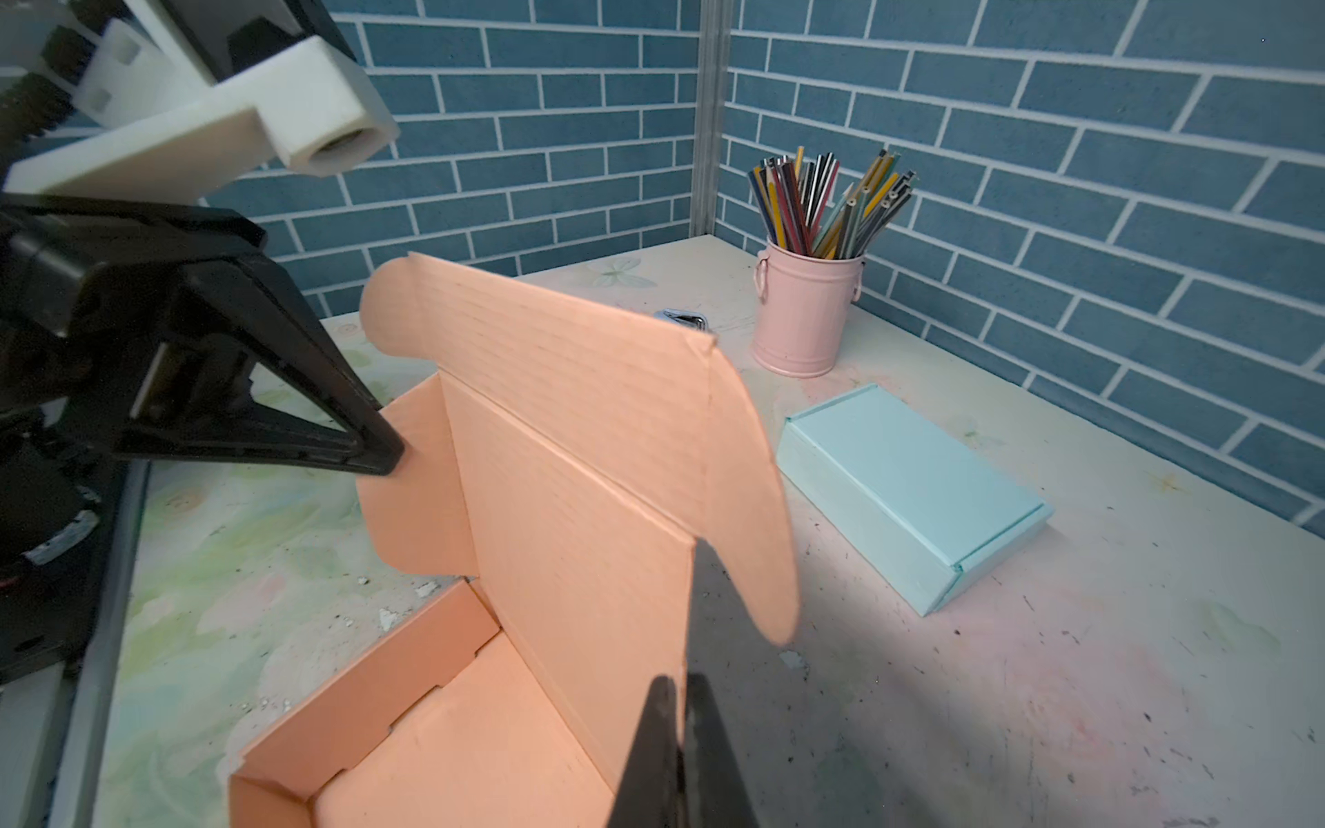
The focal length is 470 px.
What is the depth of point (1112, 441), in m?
0.434
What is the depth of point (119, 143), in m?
0.125
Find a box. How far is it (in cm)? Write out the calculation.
Pixel: (931, 513)
Opposite edges: (831, 400), (992, 568)
Apparent span = √((992 − 831)² + (568 − 400)²) = 233 px
Real span ≈ 15.5 cm
Distance = focal length × real span / apparent span = 470 × 15.5 / 233 = 31.3 cm
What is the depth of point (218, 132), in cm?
13.2
